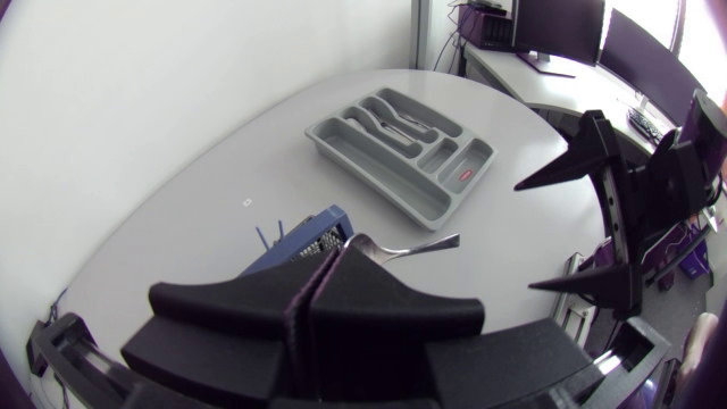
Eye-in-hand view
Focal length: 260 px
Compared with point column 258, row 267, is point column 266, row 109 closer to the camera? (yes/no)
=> no
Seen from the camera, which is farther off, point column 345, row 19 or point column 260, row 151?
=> point column 345, row 19
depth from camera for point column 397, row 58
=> roughly 1165mm
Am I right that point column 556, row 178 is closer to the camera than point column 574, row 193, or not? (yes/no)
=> yes
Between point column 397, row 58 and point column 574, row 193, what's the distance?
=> roughly 1014mm
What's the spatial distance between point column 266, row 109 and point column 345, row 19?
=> roughly 441mm
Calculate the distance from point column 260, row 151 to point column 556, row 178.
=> roughly 622mm
